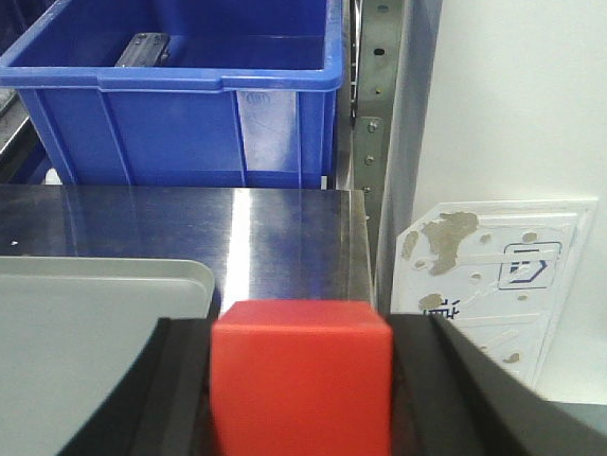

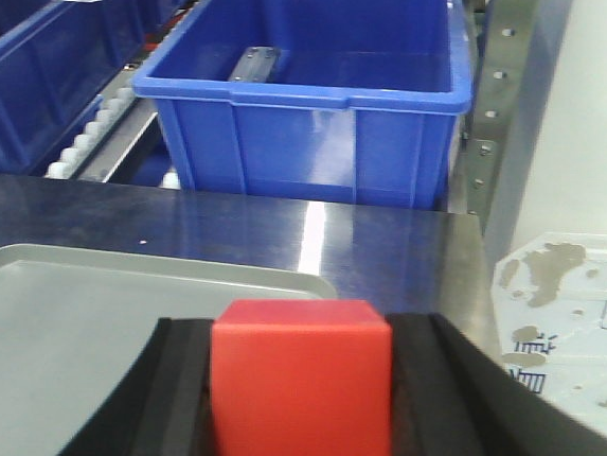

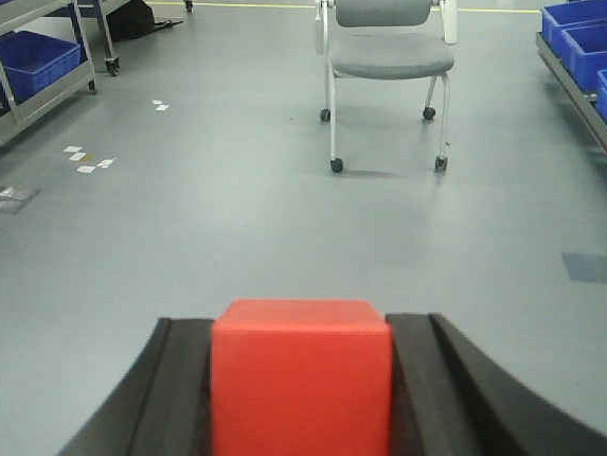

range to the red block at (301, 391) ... 9.5 centimetres
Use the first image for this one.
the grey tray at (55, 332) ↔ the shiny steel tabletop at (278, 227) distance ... 22.0 centimetres
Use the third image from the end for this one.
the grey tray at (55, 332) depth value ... 42.5 centimetres
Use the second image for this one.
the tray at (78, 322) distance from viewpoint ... 45.4 centimetres
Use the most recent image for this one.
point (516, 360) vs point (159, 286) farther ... point (159, 286)
